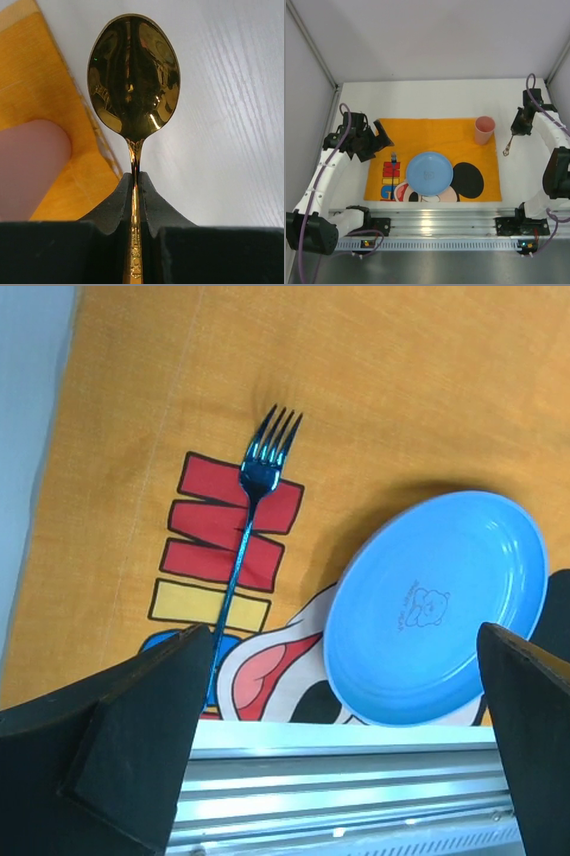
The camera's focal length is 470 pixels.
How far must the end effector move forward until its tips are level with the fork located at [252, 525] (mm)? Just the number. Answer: 124
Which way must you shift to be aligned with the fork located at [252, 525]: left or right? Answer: left
